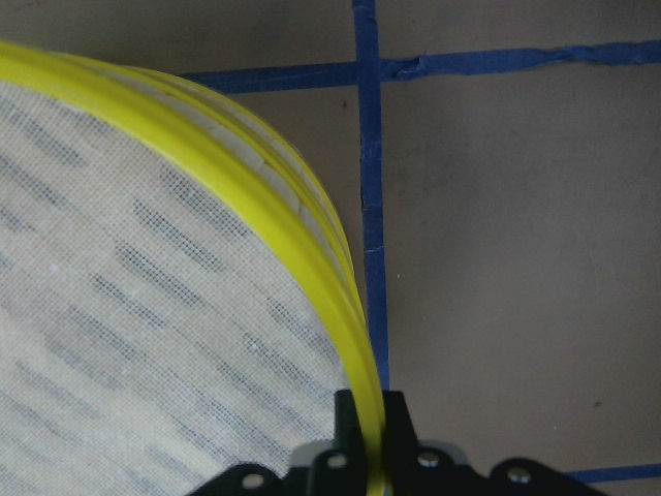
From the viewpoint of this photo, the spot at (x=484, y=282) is 25 centimeters away.
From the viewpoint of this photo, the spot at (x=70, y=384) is 18 centimeters away.
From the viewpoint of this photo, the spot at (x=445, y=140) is 22 centimeters away.
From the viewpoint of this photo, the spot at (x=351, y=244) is 24 centimeters away.
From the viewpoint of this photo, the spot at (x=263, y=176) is 12 centimeters away.
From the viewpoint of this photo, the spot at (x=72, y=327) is 17 centimeters away.
